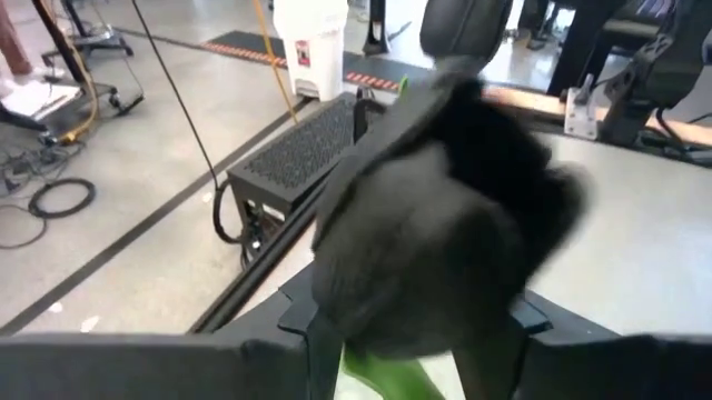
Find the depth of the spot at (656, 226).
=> That's 0.472m.
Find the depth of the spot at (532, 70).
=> That's 2.968m.
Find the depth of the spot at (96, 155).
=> That's 2.077m.
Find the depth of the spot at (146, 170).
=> That's 1.982m.
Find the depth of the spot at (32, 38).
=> That's 3.189m.
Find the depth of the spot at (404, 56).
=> That's 3.151m.
